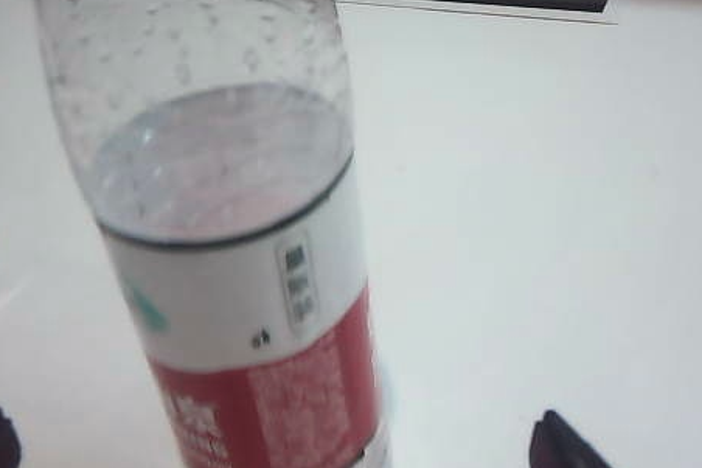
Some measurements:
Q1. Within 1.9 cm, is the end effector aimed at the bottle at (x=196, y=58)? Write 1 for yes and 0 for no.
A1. 0

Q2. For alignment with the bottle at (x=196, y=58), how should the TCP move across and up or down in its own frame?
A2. left: 1.9 cm, up: 3.0 cm

